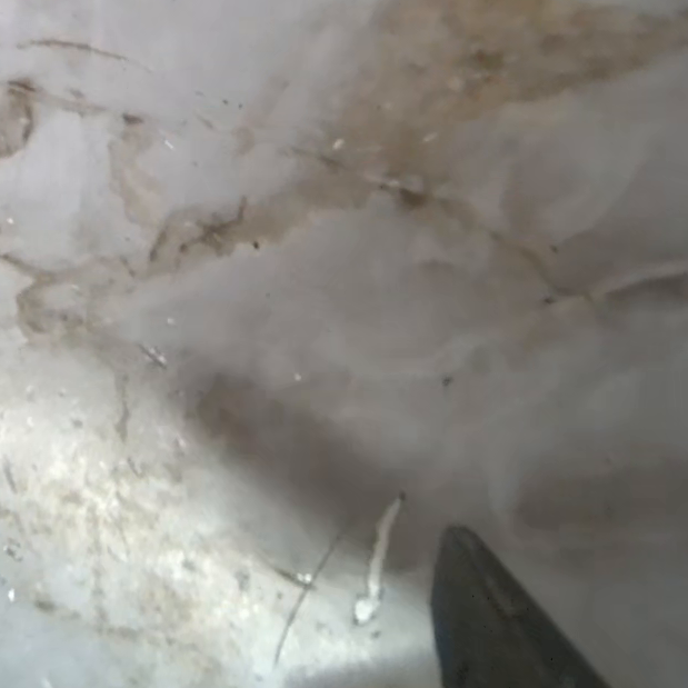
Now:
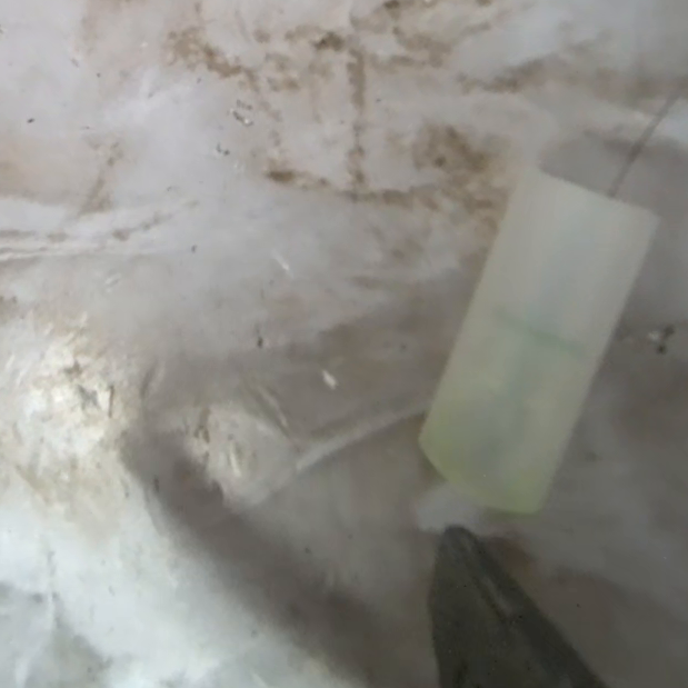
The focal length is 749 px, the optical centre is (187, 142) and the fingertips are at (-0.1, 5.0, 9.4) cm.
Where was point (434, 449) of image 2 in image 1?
out of view
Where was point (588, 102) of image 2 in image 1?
[256, 571]
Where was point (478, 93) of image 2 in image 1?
[179, 554]
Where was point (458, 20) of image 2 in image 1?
[161, 492]
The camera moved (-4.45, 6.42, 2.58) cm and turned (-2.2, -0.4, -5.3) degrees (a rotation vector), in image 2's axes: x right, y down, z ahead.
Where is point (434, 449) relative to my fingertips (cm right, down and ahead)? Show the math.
In image 1: out of view, so can't triangulate
Estimated depth: about 10.1 cm
Right of the camera: about 3.3 cm
Down from the camera: about 3.9 cm
From the fingertips = (right, down, depth) - fingertips = (3.3, 3.9, 10.1) - (-0.1, 5.0, 9.4) = (3.4, -1.1, 0.7) cm
Between the fingers? maybe
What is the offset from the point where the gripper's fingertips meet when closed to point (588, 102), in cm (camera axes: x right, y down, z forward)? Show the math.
In image 1: (256, 571)
Lens distortion: small, but non-square pixels can throw off triangulation
Estimated depth: about 9.4 cm
Right of the camera = (x - centre x) * depth / focal length = (588 - 187) * 9.4 / 749 = 5.0 cm
Down from the camera = (y - centre y) * depth / focal length = (102 - 142) * 9.4 / 749 = -0.5 cm
From the fingertips = (right, down, depth) - fingertips = (5.0, -0.5, 9.4) - (-0.1, 5.0, 9.4) = (5.1, -5.5, 0.0) cm
Between the fingers? no
